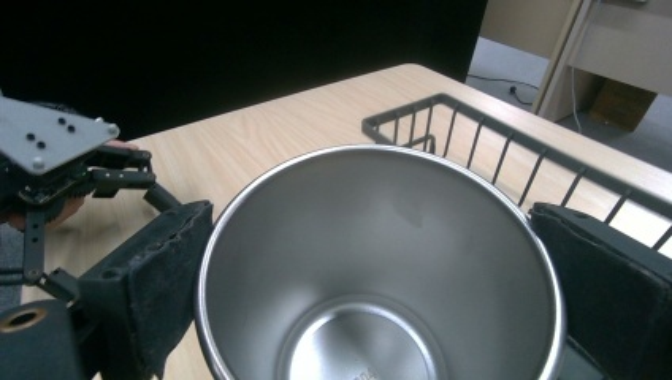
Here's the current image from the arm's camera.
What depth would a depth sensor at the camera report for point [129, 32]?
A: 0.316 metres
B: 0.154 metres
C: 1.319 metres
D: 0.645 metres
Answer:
D: 0.645 metres
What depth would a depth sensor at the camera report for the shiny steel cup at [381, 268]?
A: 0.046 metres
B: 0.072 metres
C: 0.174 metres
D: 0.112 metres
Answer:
D: 0.112 metres
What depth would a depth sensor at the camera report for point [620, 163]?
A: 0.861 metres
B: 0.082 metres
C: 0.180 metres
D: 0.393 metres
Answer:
D: 0.393 metres
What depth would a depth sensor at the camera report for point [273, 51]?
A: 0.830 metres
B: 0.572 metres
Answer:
A: 0.830 metres
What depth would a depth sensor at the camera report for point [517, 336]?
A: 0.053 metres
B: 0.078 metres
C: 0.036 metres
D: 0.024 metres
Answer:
B: 0.078 metres
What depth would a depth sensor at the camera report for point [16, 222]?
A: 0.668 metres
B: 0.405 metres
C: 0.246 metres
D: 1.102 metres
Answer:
C: 0.246 metres
